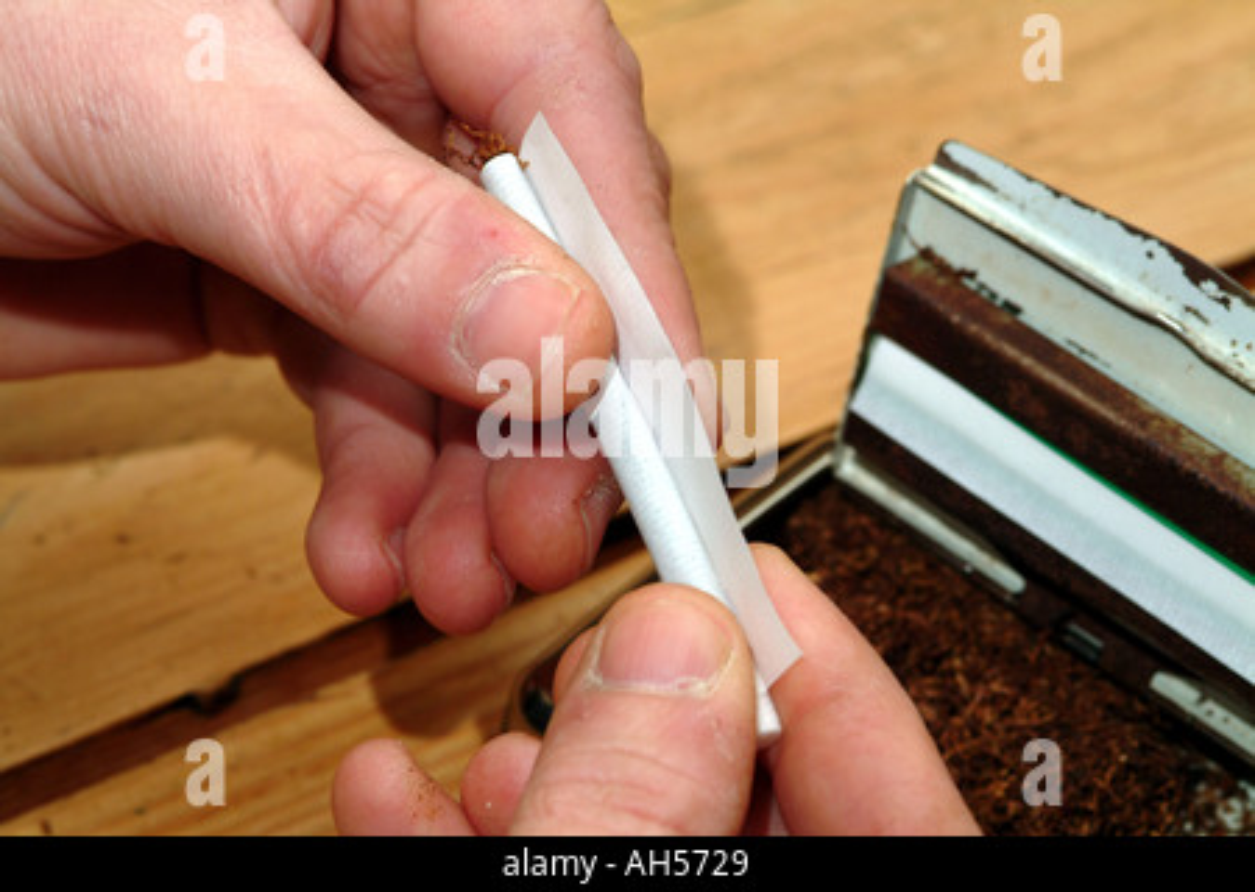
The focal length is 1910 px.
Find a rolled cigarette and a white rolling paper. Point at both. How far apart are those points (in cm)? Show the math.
Rolled cigarette: at (637, 450), depth ~ 20.3 cm
White rolling paper: at (634, 408), depth ~ 20.4 cm
Offset across the image ~ 0.4 cm
Depth offset = 20.4 - 20.3 = 0.1 cm
Total distance = sqrt(offset across the image**2 + depth offset**2) = sqrt(0.4**2 + 0.1**2) = 0.4 cm
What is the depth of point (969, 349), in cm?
23.7
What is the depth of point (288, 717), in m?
0.263
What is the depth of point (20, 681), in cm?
26.3
